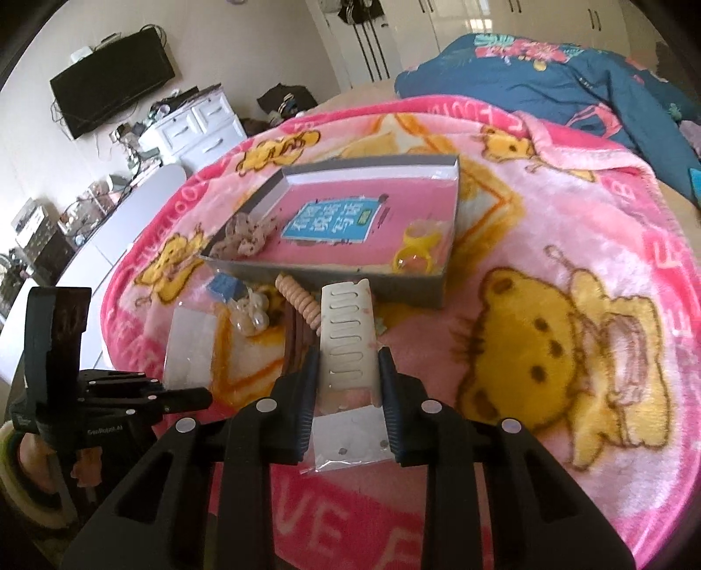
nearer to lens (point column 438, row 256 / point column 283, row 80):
point column 438, row 256
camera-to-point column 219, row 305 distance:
11.8 in
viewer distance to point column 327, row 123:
23.7 in
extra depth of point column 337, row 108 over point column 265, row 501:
35.0 in
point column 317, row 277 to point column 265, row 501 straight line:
8.3 in
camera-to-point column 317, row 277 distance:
9.6 in
